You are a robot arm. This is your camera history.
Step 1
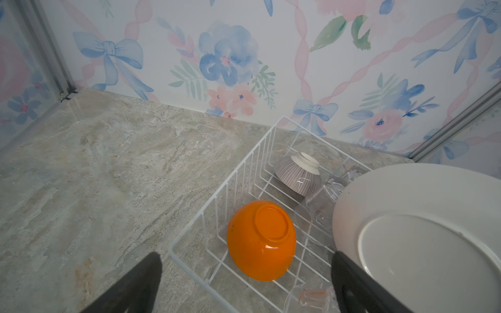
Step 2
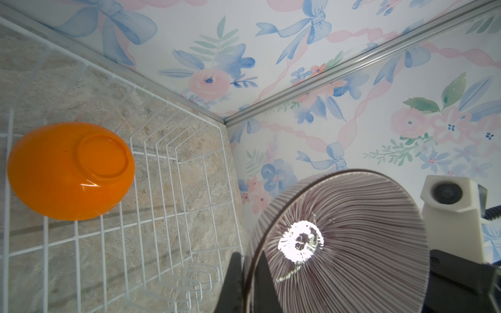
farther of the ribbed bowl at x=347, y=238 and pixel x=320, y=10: pixel x=320, y=10
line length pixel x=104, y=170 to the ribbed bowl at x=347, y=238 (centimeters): 25.5
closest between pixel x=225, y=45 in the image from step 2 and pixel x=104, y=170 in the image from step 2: pixel x=104, y=170 in the image from step 2
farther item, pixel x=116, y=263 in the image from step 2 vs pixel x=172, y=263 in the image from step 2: pixel x=172, y=263 in the image from step 2
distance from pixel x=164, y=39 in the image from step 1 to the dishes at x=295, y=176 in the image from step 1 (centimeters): 41.8
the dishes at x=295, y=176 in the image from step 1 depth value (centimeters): 35.5
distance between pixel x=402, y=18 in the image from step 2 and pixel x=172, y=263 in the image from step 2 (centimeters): 79.6
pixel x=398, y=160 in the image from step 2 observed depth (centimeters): 53.9
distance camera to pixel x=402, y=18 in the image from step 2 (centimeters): 47.3
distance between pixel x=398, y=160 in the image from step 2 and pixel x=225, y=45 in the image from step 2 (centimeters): 58.9
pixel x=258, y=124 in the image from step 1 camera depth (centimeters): 54.7
